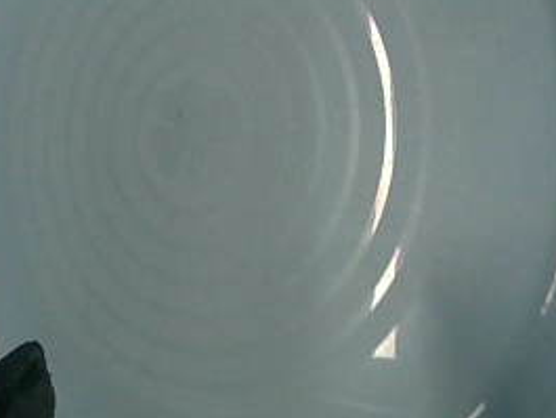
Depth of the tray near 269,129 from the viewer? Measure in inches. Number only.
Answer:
6.5
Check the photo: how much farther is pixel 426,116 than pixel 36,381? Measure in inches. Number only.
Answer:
2.1
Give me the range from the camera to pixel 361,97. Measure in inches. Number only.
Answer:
6.1
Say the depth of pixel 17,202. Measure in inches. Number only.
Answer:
8.1
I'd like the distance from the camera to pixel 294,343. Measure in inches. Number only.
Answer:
6.4
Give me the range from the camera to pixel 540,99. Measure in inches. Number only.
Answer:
5.4
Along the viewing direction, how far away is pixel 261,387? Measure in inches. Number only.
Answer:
6.6
